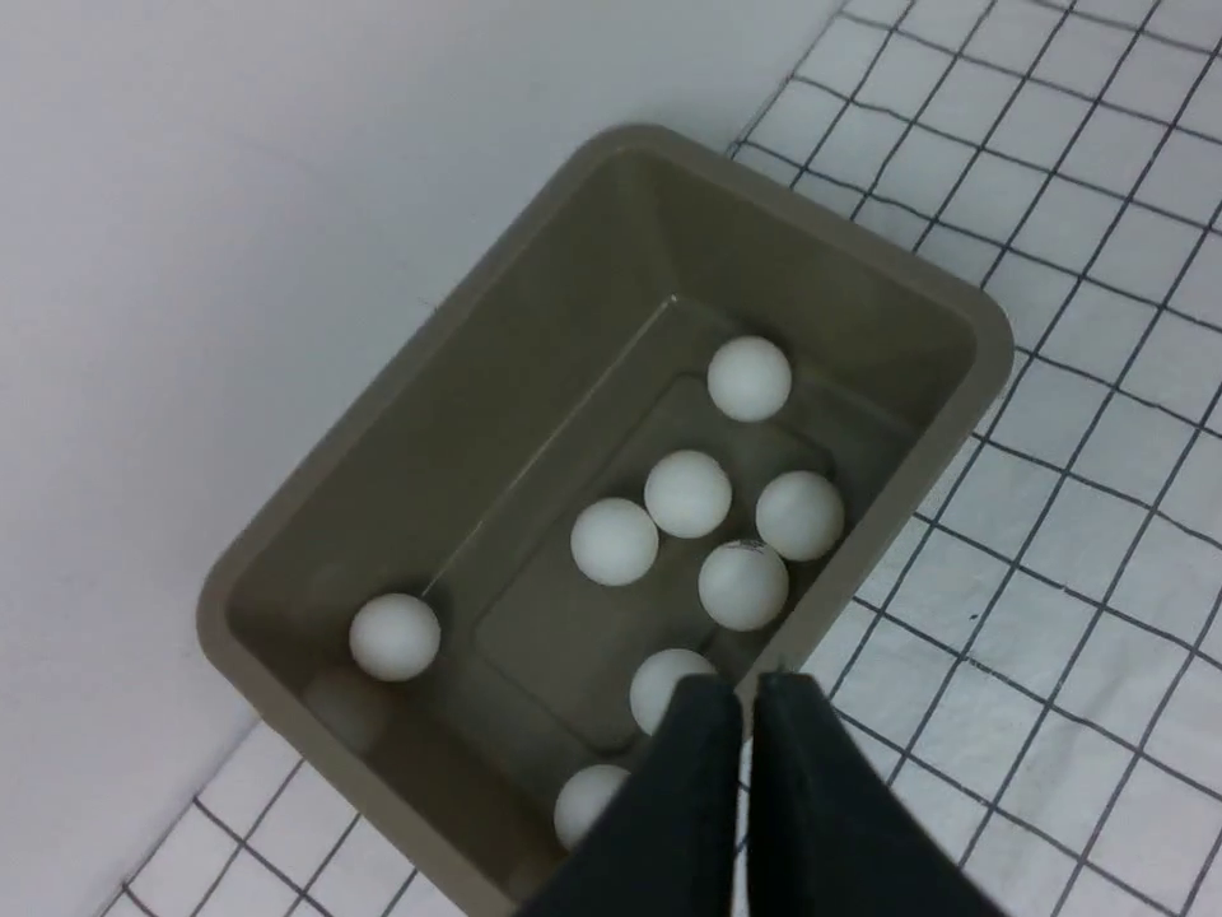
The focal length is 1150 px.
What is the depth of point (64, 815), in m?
0.483
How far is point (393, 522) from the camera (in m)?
0.521
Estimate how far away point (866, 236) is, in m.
0.472
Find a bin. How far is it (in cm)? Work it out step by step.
Location: (281, 535)
Edge pixels: (346, 797), (850, 223)
Size in pixels = sqrt((850 - 346)^2 + (797 - 223)^2) = 764 px
Real size: about 29.8 cm
Distance from the camera = focal length * real size / size in pixels = 1150 * 29.8 / 764 = 44.9 cm
